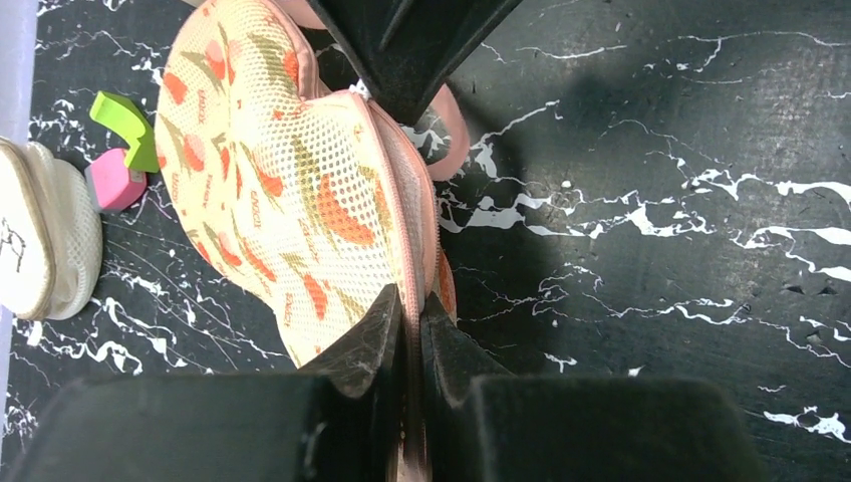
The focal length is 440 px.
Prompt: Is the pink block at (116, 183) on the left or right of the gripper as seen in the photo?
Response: Left

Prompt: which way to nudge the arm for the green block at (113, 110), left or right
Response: Left

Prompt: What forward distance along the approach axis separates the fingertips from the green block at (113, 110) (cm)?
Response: 23.6 cm

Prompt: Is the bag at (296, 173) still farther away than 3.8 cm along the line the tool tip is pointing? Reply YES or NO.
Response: YES

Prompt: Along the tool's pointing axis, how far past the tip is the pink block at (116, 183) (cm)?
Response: 18.5 cm

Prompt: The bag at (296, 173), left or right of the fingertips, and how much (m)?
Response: 0.046 m to the left

